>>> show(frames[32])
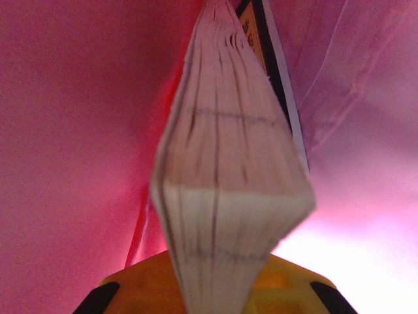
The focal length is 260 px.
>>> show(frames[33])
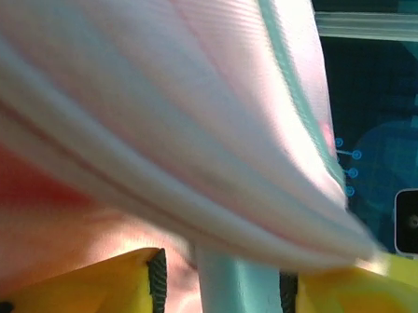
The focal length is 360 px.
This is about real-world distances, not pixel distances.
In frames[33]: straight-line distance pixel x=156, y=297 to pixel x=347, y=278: 43 mm.
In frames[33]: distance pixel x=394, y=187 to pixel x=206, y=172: 696 mm.
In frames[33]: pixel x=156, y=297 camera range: 86 mm.
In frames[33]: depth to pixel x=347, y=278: 73 mm.
